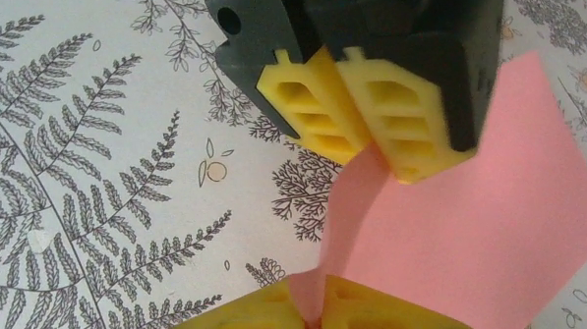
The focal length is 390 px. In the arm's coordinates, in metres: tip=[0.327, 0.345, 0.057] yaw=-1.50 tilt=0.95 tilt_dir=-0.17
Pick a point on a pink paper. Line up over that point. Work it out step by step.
Pink paper: pixel (478, 244)
Where the gripper would land: (273, 307)
Gap right in the image ≈ 0.084 m
Gap up in the image ≈ 0.024 m
Image right, in the arm's axes = (cos(yaw), sin(yaw)) = (cos(-1.50), sin(-1.50)) = (0.071, -0.997)
Image up, in the arm's axes = (-sin(yaw), cos(yaw)) = (0.997, 0.071)
Move = gap right · image right + gap up · image up = 0.084 · (0.071, -0.997) + 0.024 · (0.997, 0.071) = (0.030, -0.082) m
Target = tip + move = (0.327, 0.345) + (0.030, -0.082) = (0.357, 0.263) m
Length of the move = √(0.030² + (-0.082)²) = 0.087 m
Lined up to begin with (within 0.02 m)? 0.087 ≥ 0.02, so no
